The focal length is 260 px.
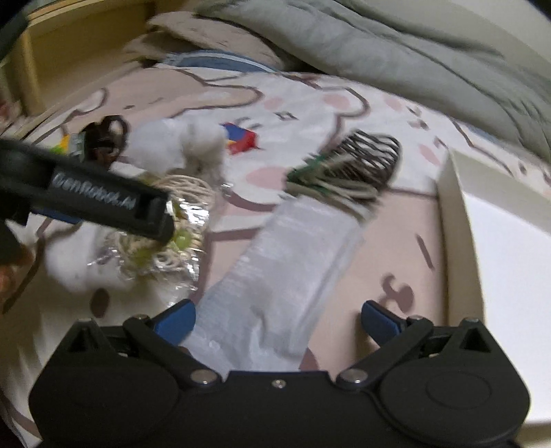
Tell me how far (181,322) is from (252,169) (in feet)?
0.604

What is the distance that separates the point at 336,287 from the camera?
0.547 ft

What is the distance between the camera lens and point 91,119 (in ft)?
1.036

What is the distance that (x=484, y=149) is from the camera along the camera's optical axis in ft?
1.070

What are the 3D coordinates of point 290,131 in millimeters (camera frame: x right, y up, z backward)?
(13, 140, -315)

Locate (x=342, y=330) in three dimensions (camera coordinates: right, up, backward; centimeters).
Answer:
(3.7, -5.5, -14.6)

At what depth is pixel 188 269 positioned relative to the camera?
165mm

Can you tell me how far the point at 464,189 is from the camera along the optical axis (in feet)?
0.810

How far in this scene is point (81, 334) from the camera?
6.4cm

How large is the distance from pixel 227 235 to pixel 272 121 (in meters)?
0.220

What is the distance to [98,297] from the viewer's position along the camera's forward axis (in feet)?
0.461

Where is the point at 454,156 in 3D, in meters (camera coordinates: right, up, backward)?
(0.194, 0.093, -0.229)

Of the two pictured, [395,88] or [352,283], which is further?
[395,88]

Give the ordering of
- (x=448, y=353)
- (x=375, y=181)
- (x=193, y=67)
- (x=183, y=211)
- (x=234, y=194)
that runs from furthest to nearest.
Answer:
1. (x=193, y=67)
2. (x=234, y=194)
3. (x=375, y=181)
4. (x=183, y=211)
5. (x=448, y=353)

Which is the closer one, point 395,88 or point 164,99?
point 164,99

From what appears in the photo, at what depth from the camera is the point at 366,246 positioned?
192mm

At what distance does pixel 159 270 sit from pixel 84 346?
94 mm

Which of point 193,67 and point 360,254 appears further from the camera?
point 193,67

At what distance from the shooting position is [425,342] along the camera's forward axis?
0.074 metres

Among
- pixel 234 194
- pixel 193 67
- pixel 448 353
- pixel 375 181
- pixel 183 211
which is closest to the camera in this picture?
pixel 448 353

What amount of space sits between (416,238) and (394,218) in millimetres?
28

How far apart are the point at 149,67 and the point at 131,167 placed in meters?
0.572

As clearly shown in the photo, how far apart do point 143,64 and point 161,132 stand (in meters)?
0.679
